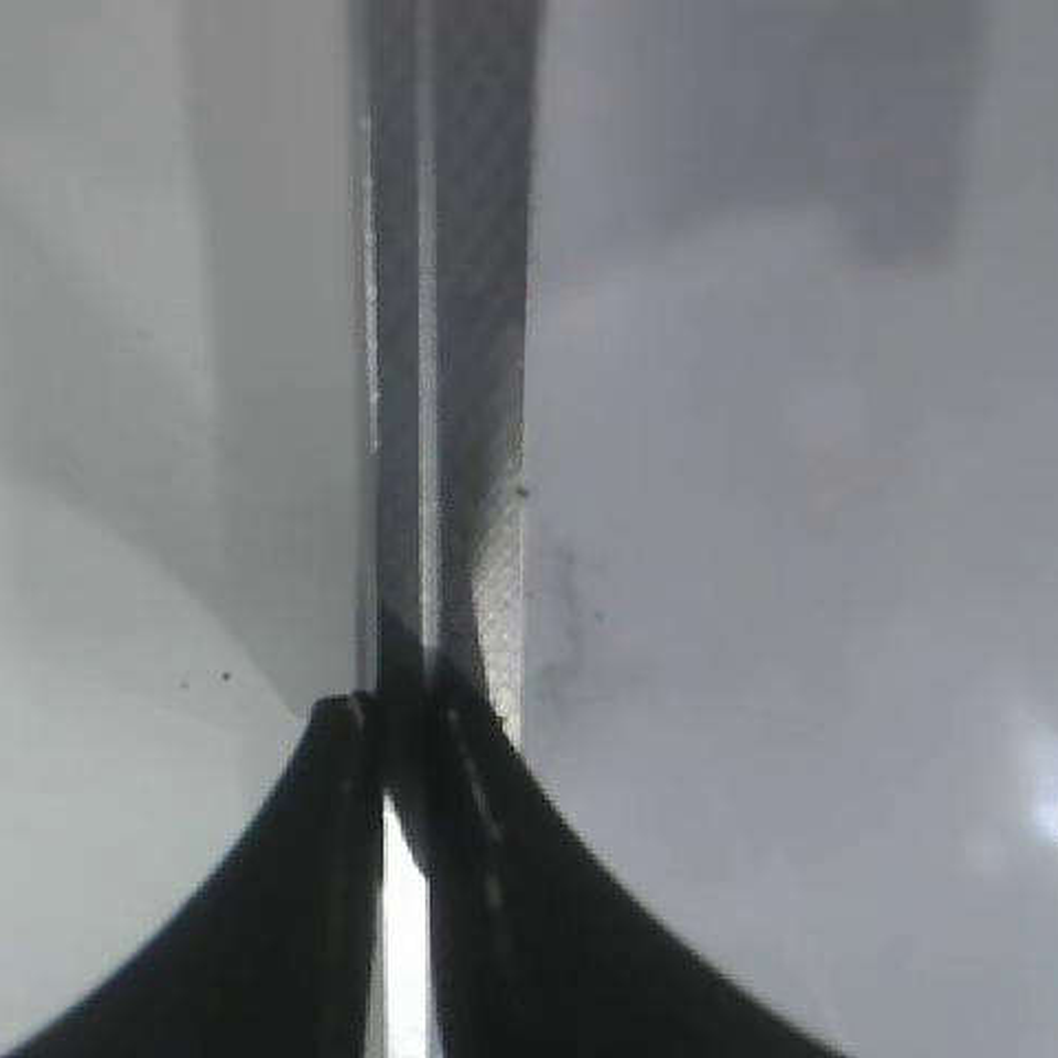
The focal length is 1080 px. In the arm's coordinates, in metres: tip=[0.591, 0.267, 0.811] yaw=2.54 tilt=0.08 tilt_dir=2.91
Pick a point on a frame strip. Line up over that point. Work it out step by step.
Frame strip: pixel (450, 331)
Where the gripper would land: (400, 756)
Error right in the picture ≈ 0.004 m
Error up in the picture ≈ 0.052 m
Picture right, in the arm's axes = (cos(yaw), sin(yaw)) = (cos(2.54), sin(2.54)) = (-0.824, 0.566)
Picture up, in the arm's axes = (-sin(yaw), cos(yaw)) = (-0.566, -0.824)
Move = error right · picture right + error up · picture up = 0.004 · (-0.824, 0.566) + 0.052 · (-0.566, -0.824) = (-0.033, -0.041) m
Target = tip + move = (0.591, 0.267) + (-0.033, -0.041) = (0.558, 0.226) m
Distance to move = √((-0.033)² + (-0.041)²) = 0.053 m
Already lined up (within 0.02 m)? 0.053 ≥ 0.02, so no
